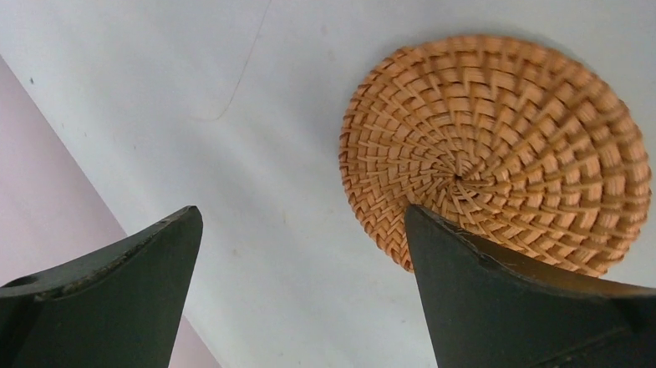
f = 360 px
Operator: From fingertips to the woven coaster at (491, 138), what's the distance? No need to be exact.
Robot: roughly 8 cm
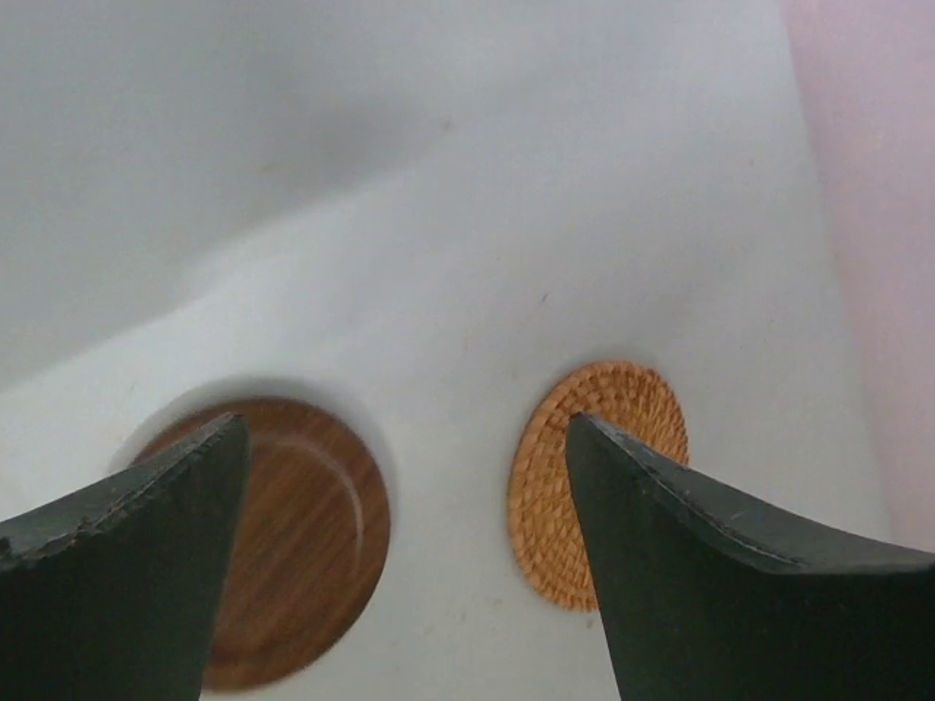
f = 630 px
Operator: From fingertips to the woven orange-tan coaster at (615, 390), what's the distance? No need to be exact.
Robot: roughly 15 cm
